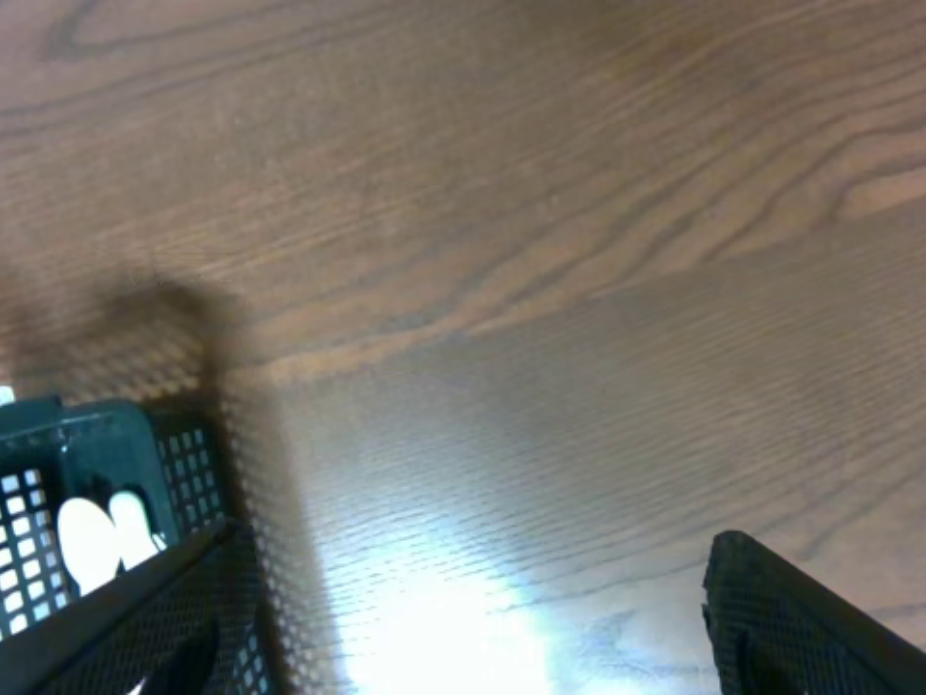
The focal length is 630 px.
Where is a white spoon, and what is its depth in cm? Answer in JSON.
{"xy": [85, 528], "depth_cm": 36.6}
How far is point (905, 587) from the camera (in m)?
0.352
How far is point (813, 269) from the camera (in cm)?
35.3
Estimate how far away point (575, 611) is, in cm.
36.6
